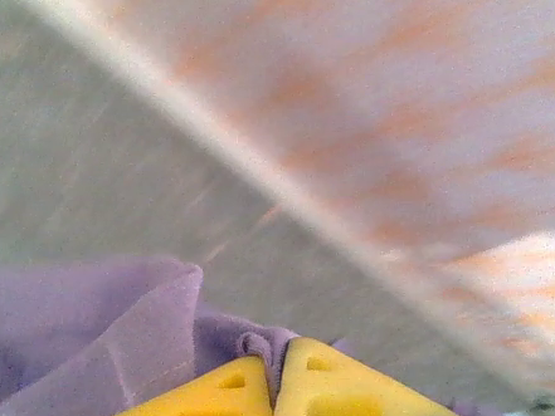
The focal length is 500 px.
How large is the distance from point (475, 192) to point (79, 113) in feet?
1.126

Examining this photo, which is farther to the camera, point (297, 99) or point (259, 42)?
point (297, 99)

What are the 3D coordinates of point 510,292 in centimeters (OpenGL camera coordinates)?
(26.4, -9.5, -56.9)

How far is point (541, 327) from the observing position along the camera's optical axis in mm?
616

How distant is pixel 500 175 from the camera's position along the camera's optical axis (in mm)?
409

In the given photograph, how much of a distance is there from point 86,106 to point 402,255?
0.384 m

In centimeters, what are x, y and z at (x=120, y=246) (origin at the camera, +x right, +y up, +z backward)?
(-12.7, -3.1, -39.8)

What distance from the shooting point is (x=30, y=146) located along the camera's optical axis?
0.365 meters

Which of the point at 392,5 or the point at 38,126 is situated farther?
the point at 38,126

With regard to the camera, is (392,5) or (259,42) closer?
(392,5)

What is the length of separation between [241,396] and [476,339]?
0.696 m

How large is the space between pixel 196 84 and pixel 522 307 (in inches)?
17.79

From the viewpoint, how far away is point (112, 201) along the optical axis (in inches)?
15.70

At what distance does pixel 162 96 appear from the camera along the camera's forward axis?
1.457 feet

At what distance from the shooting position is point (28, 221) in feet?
1.171

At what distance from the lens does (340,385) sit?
0.249 feet

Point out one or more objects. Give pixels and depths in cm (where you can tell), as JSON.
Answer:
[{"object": "patterned back wall", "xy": [400, 48], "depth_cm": 33.7}, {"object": "T-shirt", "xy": [73, 356]}]

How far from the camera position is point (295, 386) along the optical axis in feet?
0.249
